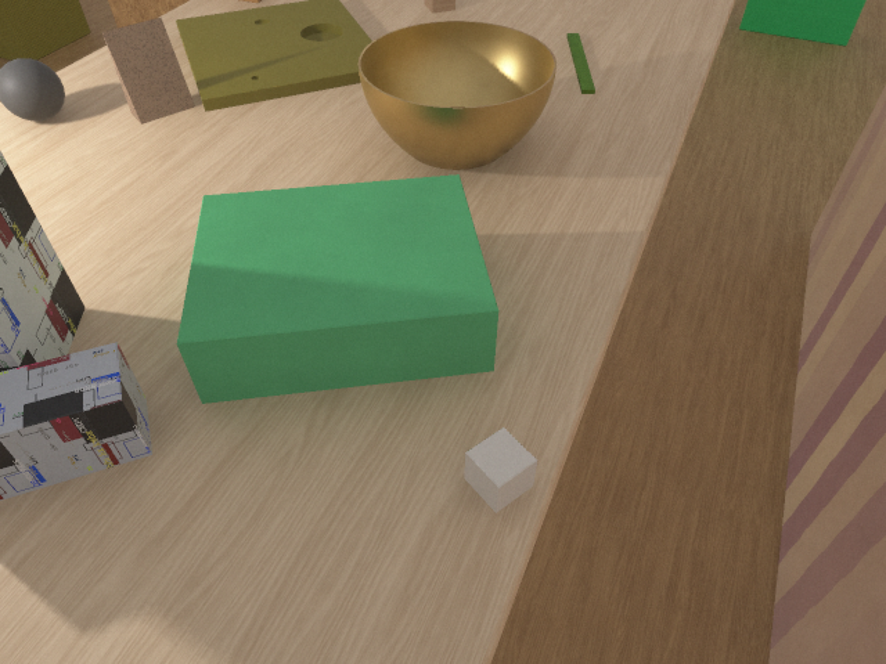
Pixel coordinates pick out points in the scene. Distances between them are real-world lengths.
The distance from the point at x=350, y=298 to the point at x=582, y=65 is 477 millimeters.
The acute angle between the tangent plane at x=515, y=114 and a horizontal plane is 82 deg.
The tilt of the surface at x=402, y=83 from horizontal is 62 deg.
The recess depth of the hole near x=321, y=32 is 11 millimeters.
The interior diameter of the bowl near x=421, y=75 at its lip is 166 millimeters.
